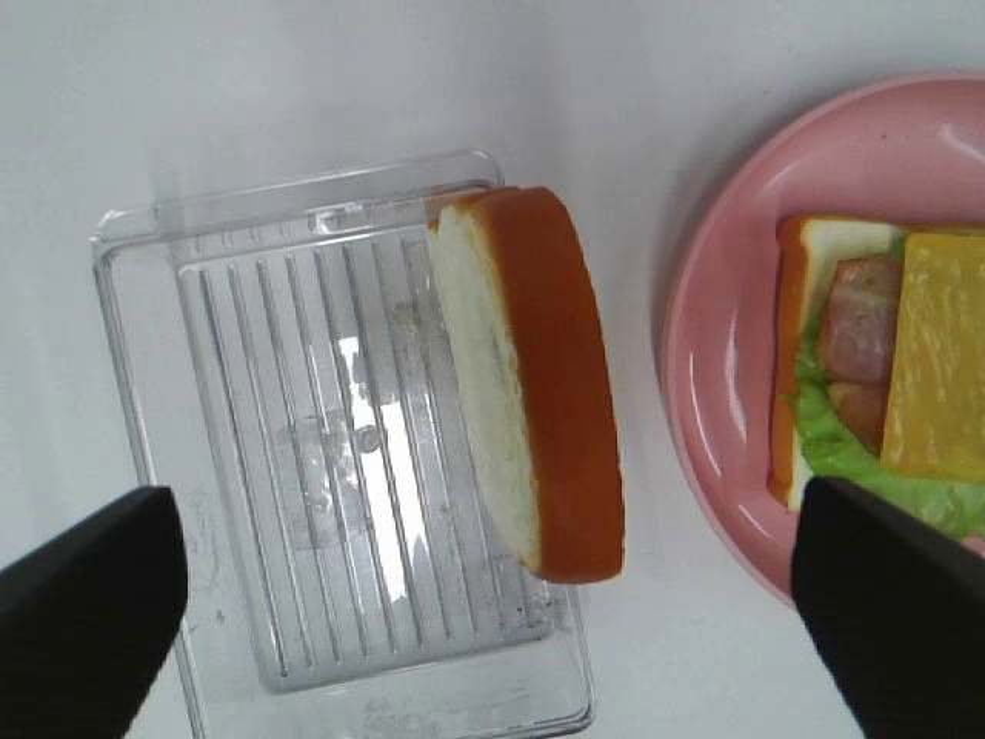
### In the left-right direction, how far is the top bread slice at pixel (524, 385) from the fingers? In mm, please. Number only. Positive means left.
-8

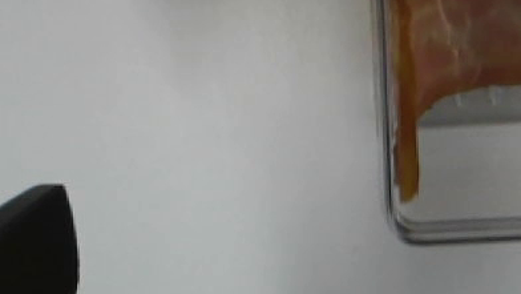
### In the left-right direction, how far is the bacon at pixel (500, 28) from the fingers? In mm, please. Number only. Use signs: + is left.
-51

